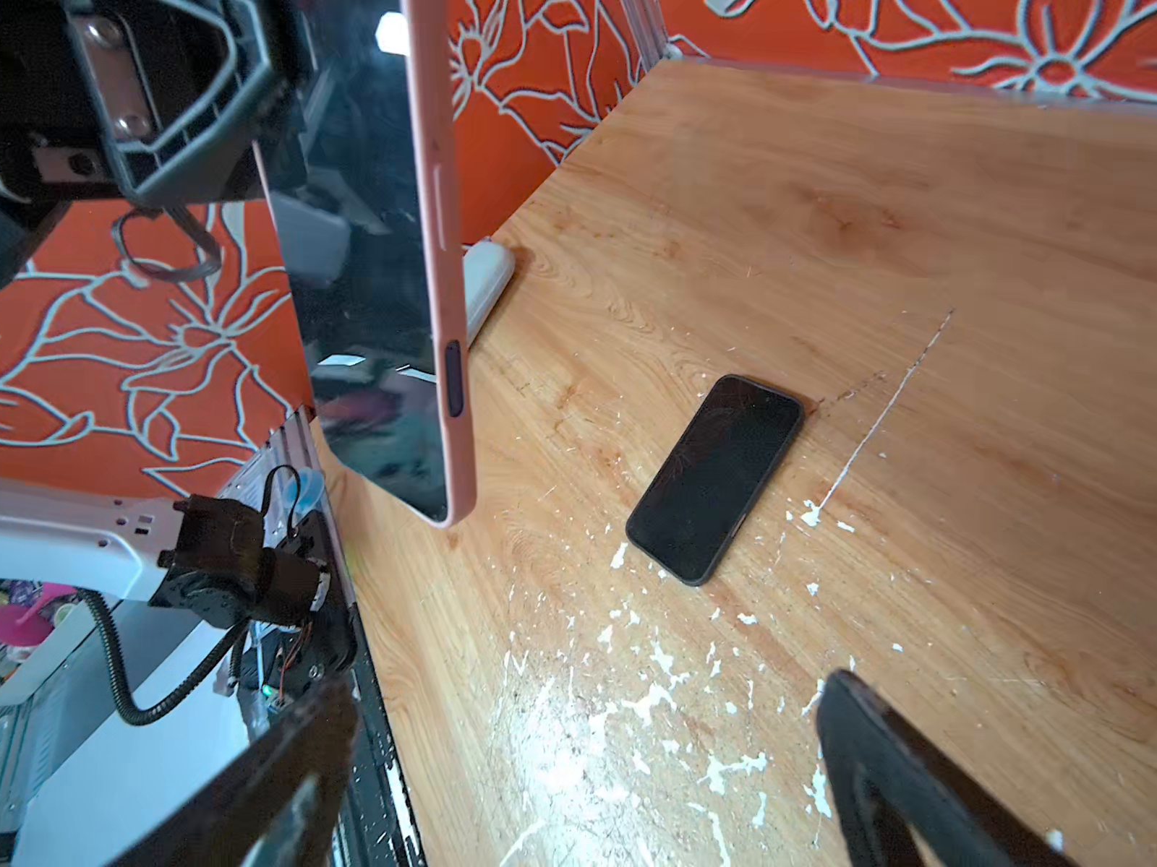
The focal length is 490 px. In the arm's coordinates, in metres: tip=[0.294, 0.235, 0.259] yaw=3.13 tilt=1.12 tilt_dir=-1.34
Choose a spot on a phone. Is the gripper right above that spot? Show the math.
Phone: at (712, 477)
Where the gripper would land: (783, 756)
Offset right in the image ≈ -0.015 m
Offset up in the image ≈ 0.165 m
Image right, in the arm's axes = (cos(yaw), sin(yaw)) = (cos(3.13), sin(3.13)) = (-1.000, 0.012)
Image up, in the arm's axes = (-sin(yaw), cos(yaw)) = (-0.012, -1.000)
Move = offset right · image right + offset up · image up = -0.015 · (-1.000, 0.012) + 0.165 · (-0.012, -1.000) = (0.013, -0.165) m
Target = tip + move = (0.294, 0.235) + (0.013, -0.165) = (0.307, 0.070) m
Distance to move = √(0.013² + (-0.165)²) = 0.166 m
Lined up (within 0.02 m)? 0.166 ≥ 0.02, so no
